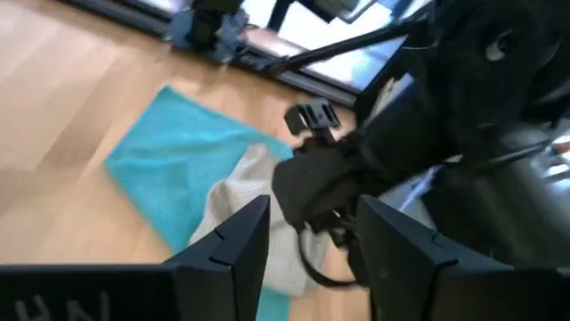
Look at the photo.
To align with the gripper, the teal towel located at (179,152) must be shifted in the image frame to the right.
The correct sideways move for the gripper to avoid the light grey towel located at (232,193) is to the right.
